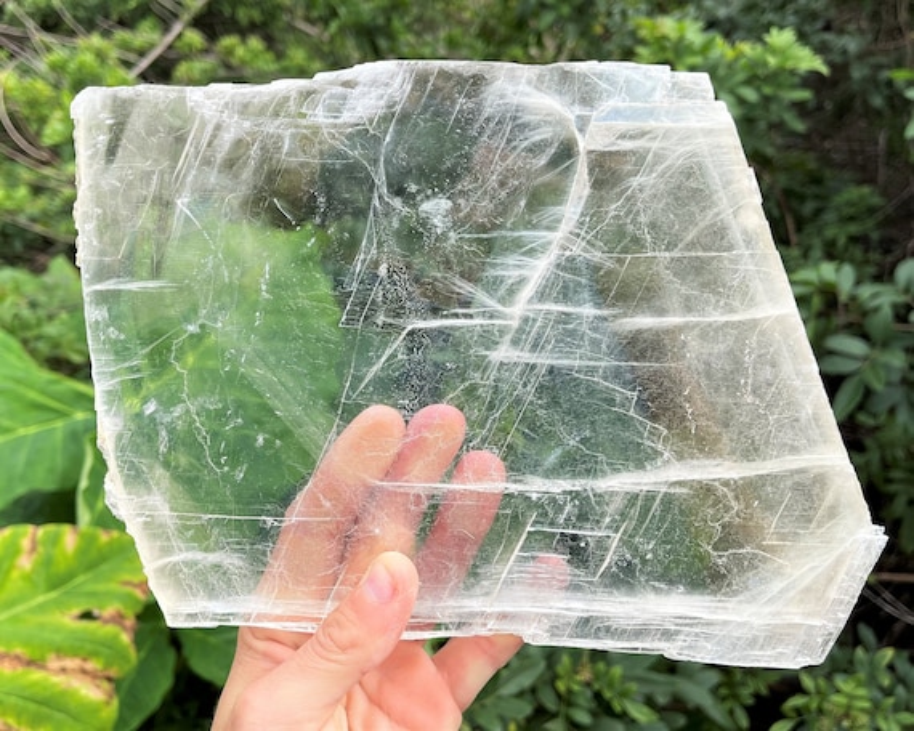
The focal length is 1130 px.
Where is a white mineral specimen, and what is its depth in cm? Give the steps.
Location: (483, 318)
Endpoints: (79, 202), (881, 536)
Size in pixels = √((881 − 79)² + (536 − 202)²) = 869 px
Actual size ≈ 28.0 cm
Distance from the camera = focal length × actual size / size in pixels = 1130 × 28.0 / 869 = 36.4 cm
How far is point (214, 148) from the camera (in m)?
0.370
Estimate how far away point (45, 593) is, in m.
0.422
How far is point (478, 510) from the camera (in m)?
0.363
